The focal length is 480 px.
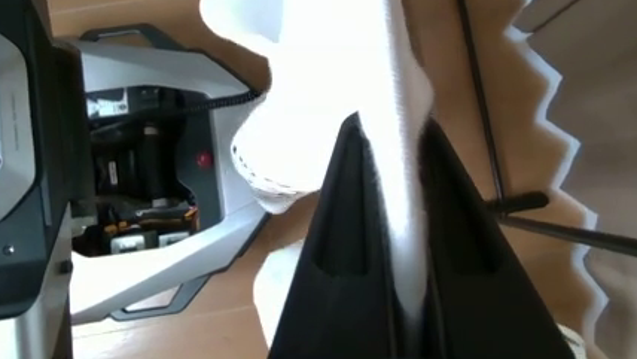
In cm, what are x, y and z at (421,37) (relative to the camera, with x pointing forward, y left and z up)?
(123.3, -27.7, 37.7)

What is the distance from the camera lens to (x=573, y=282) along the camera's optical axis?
123.1 cm

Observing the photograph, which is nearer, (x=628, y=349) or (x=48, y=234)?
(x=48, y=234)

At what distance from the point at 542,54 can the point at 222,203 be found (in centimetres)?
88.5

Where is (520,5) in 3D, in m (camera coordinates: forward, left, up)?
(1.237, -0.555, 0.477)

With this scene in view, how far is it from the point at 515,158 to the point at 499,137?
0.071m

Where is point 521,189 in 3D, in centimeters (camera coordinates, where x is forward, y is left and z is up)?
(122.9, -53.9, -2.8)

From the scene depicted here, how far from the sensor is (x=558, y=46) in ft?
3.654

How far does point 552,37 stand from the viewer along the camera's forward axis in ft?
3.631

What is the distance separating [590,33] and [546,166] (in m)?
0.379

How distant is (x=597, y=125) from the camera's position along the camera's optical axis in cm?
106.7

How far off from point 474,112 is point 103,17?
3.198 feet

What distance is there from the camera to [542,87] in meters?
1.237

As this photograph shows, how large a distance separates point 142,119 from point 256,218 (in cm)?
32.2

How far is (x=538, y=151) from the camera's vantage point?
4.046ft

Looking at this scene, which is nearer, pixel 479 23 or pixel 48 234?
pixel 48 234

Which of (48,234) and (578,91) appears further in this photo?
(578,91)

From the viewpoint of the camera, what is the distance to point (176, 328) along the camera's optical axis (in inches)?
48.78

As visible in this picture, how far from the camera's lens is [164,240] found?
3.483 feet

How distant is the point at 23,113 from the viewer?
34.0cm

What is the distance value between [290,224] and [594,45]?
2.735 feet
